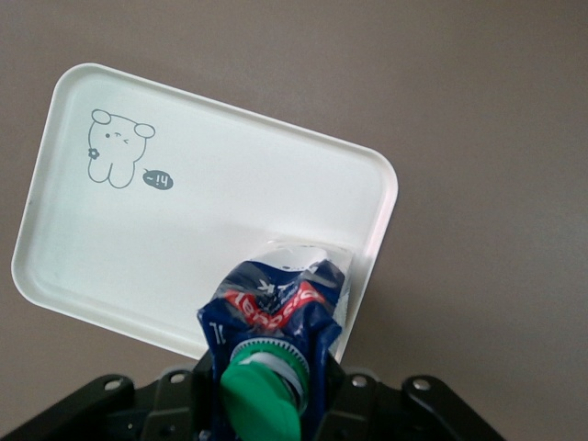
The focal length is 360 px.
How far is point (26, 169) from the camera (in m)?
0.317
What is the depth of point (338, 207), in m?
0.305
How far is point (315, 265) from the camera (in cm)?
18.6
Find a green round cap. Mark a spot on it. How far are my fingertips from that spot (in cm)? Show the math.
Where the fingertips would meet: at (272, 351), depth ≈ 16.4 cm
Green round cap: at (258, 401), depth ≈ 11.0 cm
Ahead = object depth - fingertip depth = 11.0 - 16.4 = -5.4 cm
Right of the fingertips ≈ -0.1 cm
Down from the fingertips ≈ -0.4 cm
Straight-line distance = sqrt(ahead^2 + right^2 + down^2) = sqrt((-5.4)^2 + (-0.1)^2 + (-0.4)^2) = 5.4 cm
